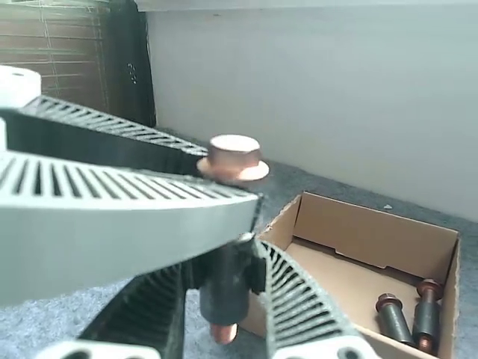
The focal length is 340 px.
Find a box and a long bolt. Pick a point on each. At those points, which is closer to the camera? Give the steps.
Box: pixel (362, 253), depth ≈ 33.7 cm
Long bolt: pixel (429, 289), depth ≈ 28.9 cm
Depths: 28.9 < 33.7
Answer: long bolt
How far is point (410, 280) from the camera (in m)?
0.320
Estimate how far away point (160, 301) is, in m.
0.090
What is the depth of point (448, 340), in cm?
21.5
